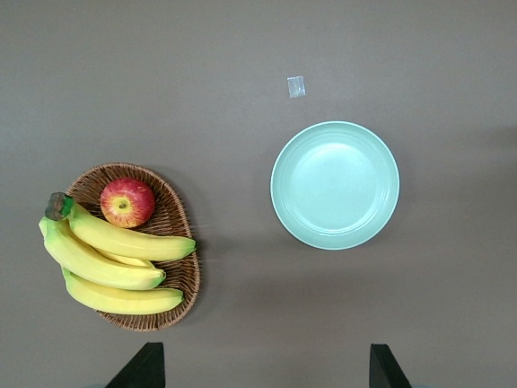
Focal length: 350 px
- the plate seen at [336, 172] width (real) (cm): 19.7
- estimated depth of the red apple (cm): 50.1
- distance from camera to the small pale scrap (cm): 53.3
